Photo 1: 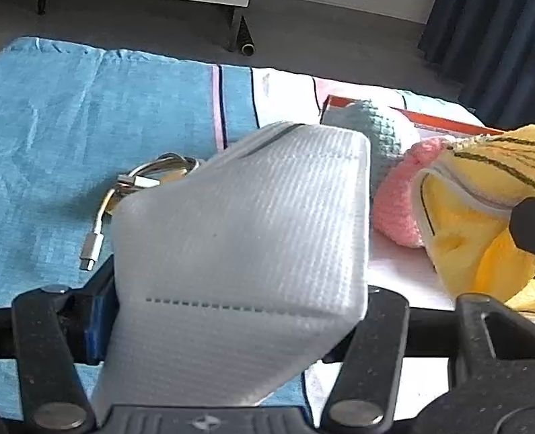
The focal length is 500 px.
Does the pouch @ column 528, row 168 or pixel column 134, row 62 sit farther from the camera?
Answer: pixel column 134, row 62
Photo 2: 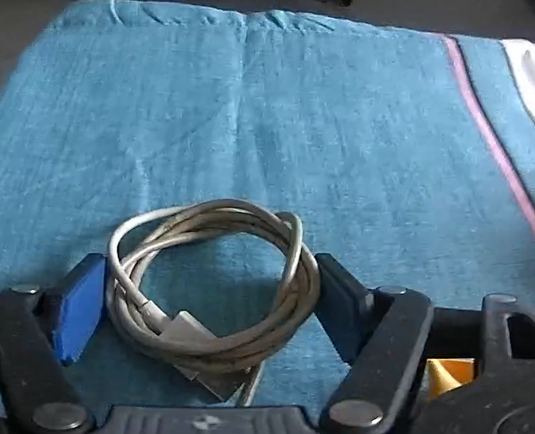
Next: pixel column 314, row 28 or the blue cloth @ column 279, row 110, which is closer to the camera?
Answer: blue cloth @ column 279, row 110
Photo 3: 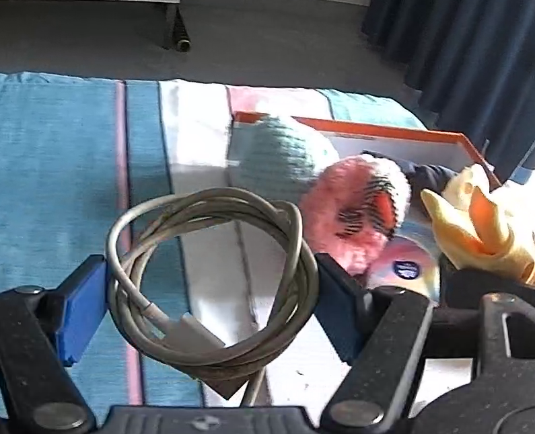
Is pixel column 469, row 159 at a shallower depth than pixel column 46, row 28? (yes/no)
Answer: Yes
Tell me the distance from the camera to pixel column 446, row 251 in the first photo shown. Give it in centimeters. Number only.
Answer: 22.8
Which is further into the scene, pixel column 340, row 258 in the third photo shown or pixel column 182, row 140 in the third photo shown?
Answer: pixel column 182, row 140 in the third photo shown
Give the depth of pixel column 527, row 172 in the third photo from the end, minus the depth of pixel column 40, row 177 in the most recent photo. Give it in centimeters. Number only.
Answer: -13.2
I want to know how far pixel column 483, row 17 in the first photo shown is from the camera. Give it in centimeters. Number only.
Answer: 120.6
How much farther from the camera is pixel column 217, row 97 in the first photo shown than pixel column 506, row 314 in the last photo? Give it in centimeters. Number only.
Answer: 34.4
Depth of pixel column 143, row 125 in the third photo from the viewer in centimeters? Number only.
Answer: 38.5
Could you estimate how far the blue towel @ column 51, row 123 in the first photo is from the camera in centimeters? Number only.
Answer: 36.2
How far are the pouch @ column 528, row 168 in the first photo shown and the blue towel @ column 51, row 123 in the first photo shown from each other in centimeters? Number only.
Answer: 33.2
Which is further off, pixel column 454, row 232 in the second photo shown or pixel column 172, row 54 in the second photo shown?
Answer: pixel column 172, row 54 in the second photo shown
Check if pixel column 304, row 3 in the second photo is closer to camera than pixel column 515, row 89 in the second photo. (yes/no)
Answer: No
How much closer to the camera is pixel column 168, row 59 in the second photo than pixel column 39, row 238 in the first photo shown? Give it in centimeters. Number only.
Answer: 7.0
